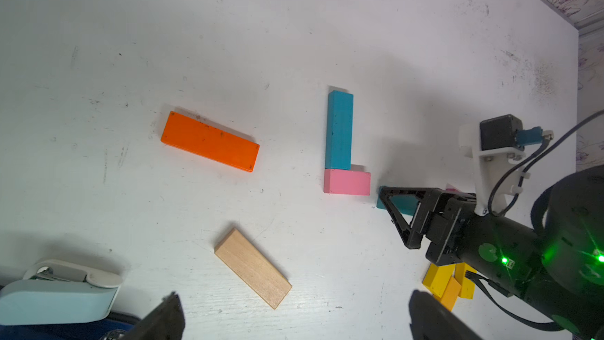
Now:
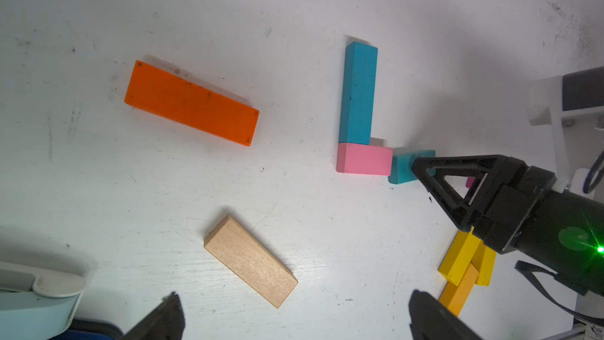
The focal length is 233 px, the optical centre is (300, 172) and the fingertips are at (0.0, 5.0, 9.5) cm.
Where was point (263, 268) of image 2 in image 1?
[262, 272]
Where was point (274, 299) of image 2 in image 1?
[272, 301]
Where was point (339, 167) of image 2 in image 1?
[325, 189]
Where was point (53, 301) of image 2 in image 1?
[99, 289]
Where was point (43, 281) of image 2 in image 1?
[93, 275]
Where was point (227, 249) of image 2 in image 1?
[233, 255]
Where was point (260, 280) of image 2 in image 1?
[260, 283]
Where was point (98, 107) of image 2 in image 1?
[141, 144]
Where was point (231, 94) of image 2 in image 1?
[238, 133]
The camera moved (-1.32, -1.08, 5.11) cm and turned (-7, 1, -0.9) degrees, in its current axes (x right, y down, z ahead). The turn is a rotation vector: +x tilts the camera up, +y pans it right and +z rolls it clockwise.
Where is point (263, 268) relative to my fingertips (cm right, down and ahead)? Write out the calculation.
Same point in image 1: (262, 272)
Lens distortion: small
With the camera's turn undone = (262, 272) rotated by (7, -1, 0.9) degrees = (258, 239)
Shift in y = 239 − 268 = -29 px
Pixels from centre = 239 − 172 = 67 px
Depth = (focal length × move down − pixels from centre × move ahead) / shift = (233 × (-1.08) − 67 × 5.11) / (-29) = (-251.64 − 342.37) / (-29) = -594.01 / (-29) = 20.5 cm
Right of the camera ≈ -3.3 cm
Down from the camera ≈ 7.8 cm
From the fingertips = (right, down, depth) − fingertips = (-3.3, 7.8, 20.5) − (0.0, 5.0, 9.5) = (-3.3, 2.8, 11.0) cm
If I closed now, would that point be between the fingertips? no
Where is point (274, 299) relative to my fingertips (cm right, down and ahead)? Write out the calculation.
Same point in image 1: (272, 301)
Lens distortion: small
With the camera's turn undone = (272, 301) rotated by (7, -1, 0.9) degrees = (268, 266)
Shift in y = 266 − 299 = -33 px
Pixels from centre = 266 − 172 = 94 px
Depth = (focal length × move down − pixels from centre × move ahead) / shift = (233 × (-1.08) − 94 × 5.11) / (-33) = (-251.64 − 480.34) / (-33) = -731.98 / (-33) = 22.2 cm
Right of the camera ≈ -2.4 cm
Down from the camera ≈ 11.3 cm
From the fingertips = (right, down, depth) − fingertips = (-2.4, 11.3, 22.2) − (0.0, 5.0, 9.5) = (-2.4, 6.3, 12.7) cm
If I closed now, would that point be between the fingertips? no
